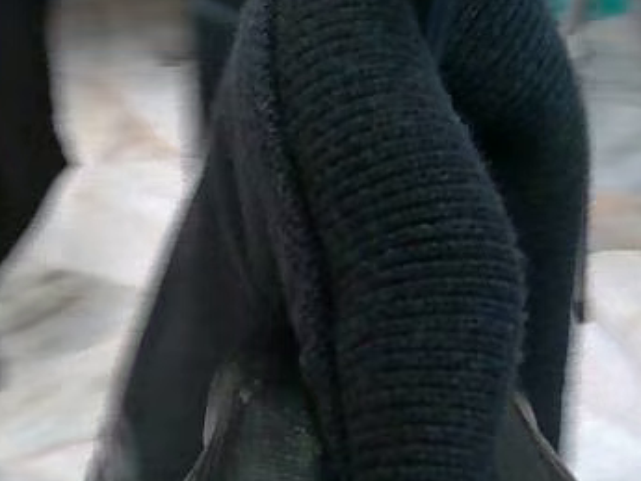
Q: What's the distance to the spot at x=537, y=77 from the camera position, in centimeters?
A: 7.9 cm
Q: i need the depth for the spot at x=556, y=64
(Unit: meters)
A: 0.080 m
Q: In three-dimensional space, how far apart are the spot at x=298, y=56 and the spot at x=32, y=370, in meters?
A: 0.941 m
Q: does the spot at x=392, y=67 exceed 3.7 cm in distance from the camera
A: Yep
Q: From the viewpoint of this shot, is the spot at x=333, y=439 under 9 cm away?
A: Yep
